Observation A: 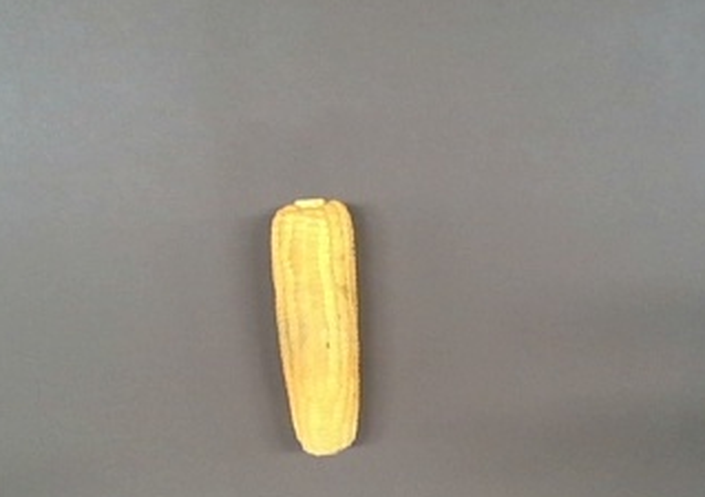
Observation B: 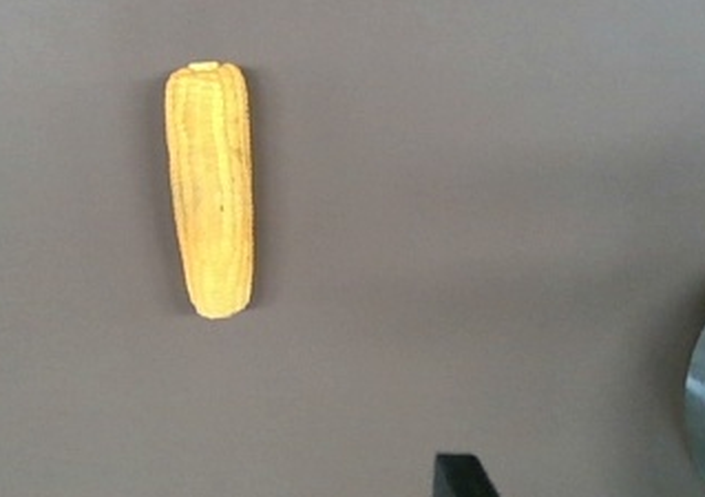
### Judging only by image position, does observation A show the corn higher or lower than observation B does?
lower

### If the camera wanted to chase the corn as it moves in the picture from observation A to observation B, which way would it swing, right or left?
left

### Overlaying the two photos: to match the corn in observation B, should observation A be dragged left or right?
left

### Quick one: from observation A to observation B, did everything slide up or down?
up

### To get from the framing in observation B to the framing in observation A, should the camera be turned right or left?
left

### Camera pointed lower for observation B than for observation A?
yes

